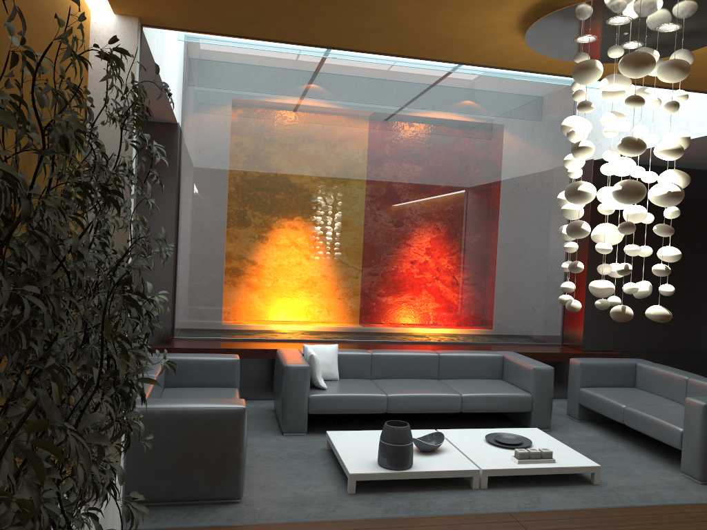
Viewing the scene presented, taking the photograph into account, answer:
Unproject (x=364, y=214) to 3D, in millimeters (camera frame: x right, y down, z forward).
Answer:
(140, -615, 7525)

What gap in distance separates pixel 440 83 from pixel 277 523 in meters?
5.67

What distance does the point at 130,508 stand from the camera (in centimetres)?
176

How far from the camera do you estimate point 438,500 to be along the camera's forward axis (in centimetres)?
434

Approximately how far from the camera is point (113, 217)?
3134 mm

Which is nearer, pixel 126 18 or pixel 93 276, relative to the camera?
pixel 93 276

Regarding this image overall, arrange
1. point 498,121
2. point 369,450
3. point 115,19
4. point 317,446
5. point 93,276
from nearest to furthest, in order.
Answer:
point 93,276 → point 115,19 → point 369,450 → point 317,446 → point 498,121

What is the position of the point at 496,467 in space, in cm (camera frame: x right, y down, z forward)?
(108, 154, 465)

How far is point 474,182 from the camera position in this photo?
7.81 meters

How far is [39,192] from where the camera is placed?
1.49 m

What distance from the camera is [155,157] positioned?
6.53 m

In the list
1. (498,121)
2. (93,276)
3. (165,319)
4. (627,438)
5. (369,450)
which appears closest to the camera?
(93,276)

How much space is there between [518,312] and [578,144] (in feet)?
17.3

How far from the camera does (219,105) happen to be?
7.11m

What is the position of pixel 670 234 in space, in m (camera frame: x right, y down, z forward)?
(1.52, -0.14, 2.94)

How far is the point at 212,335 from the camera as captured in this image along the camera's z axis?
7.19 m

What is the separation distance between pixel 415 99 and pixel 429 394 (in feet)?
12.2

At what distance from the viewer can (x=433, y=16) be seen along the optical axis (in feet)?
10.6

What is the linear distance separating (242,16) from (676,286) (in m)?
6.82

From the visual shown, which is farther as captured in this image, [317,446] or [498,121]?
[498,121]

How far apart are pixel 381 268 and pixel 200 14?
461cm

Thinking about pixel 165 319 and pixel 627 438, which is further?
pixel 165 319

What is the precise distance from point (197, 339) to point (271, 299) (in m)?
0.97
